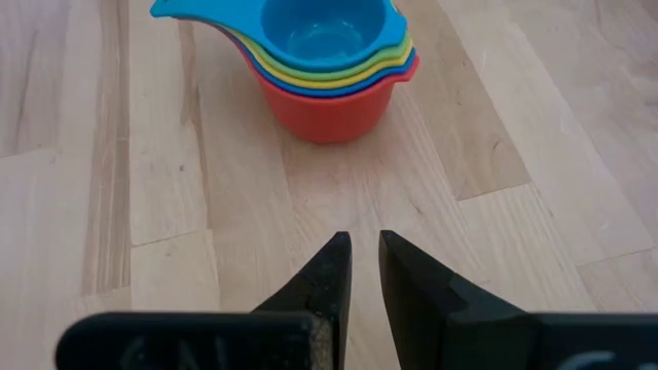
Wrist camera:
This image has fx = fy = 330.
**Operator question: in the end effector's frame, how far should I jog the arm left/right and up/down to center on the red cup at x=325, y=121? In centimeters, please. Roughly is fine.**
Left: 1 cm, up: 3 cm.

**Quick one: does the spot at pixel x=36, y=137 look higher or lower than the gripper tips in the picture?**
Higher.

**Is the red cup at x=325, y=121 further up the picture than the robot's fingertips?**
Yes.

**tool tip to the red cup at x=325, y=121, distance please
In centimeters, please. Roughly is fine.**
8 cm.

